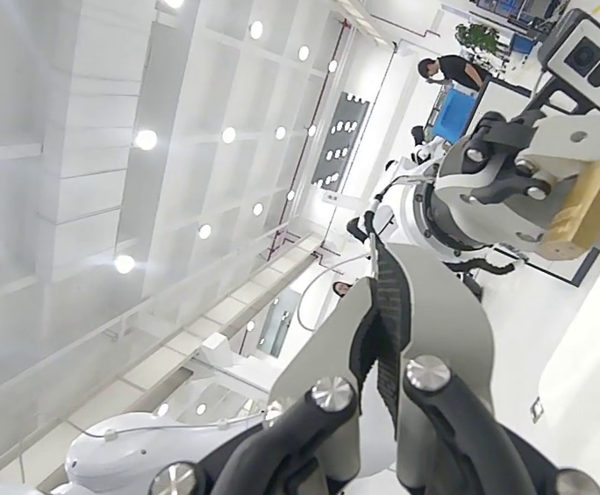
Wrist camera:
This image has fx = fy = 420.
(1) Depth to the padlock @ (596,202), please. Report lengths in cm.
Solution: around 12.5 centimetres
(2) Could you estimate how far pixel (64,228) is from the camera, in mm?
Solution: around 3642 millimetres
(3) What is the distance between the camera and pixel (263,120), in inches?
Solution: around 218.6 inches
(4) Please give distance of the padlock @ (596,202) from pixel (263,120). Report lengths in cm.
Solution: around 568.5 centimetres
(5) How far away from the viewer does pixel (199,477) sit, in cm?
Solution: around 7.3 centimetres
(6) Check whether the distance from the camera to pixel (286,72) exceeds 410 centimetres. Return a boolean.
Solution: true
